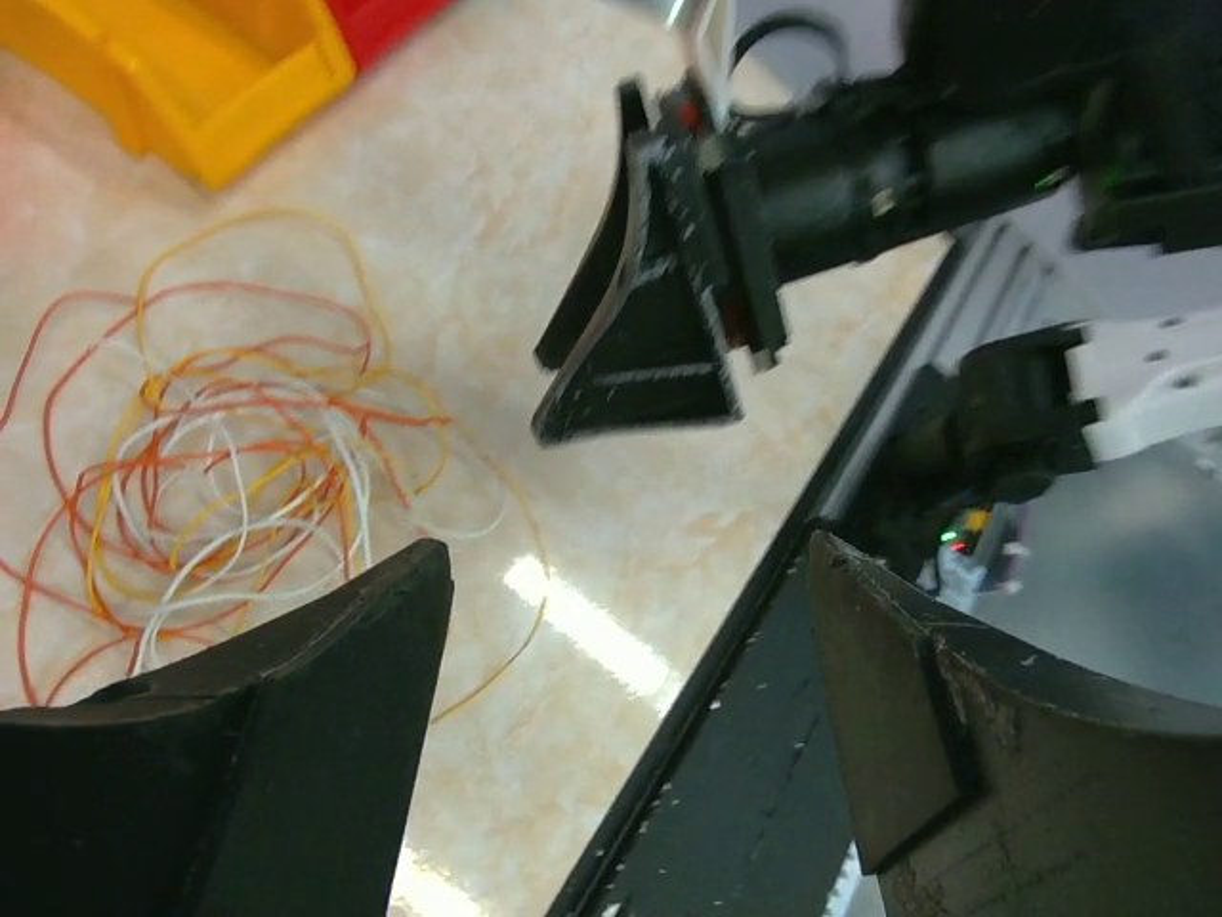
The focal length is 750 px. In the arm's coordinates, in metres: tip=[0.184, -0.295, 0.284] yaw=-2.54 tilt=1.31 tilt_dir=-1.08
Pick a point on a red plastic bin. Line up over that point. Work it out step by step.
Red plastic bin: pixel (375, 27)
Spot straight below the gripper: (434, 695)
Error right in the picture ≈ -0.084 m
Error up in the picture ≈ 0.380 m
Picture right, in the arm's axes = (cos(yaw), sin(yaw)) = (cos(-2.54), sin(-2.54)) = (-0.824, -0.566)
Picture up, in the arm's axes = (-sin(yaw), cos(yaw)) = (0.566, -0.824)
Move = error right × picture right + error up × picture up = -0.084 × (-0.824, -0.566) + 0.380 × (0.566, -0.824) = (0.284, -0.266) m
Goal = tip + move = (0.184, -0.295) + (0.284, -0.266) = (0.468, -0.561) m
Distance to move = √(0.284² + (-0.266)²) = 0.389 m
Lined up before the move (within 0.02 m)? 0.389 ≥ 0.02, so no
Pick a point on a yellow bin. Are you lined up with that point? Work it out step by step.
Yellow bin: pixel (197, 85)
Spot straight below the gripper: (434, 695)
Error right in the picture ≈ -0.174 m
Error up in the picture ≈ 0.332 m
Picture right, in the arm's axes = (cos(yaw), sin(yaw)) = (cos(-2.54), sin(-2.54)) = (-0.824, -0.566)
Picture up, in the arm's axes = (-sin(yaw), cos(yaw)) = (0.566, -0.824)
Move = error right × picture right + error up × picture up = -0.174 × (-0.824, -0.566) + 0.332 × (0.566, -0.824) = (0.331, -0.175) m
Goal = tip + move = (0.184, -0.295) + (0.331, -0.175) = (0.515, -0.470) m
Distance to move = √(0.331² + (-0.175)²) = 0.374 m
Lined up (within 0.02 m)? 0.374 ≥ 0.02, so no
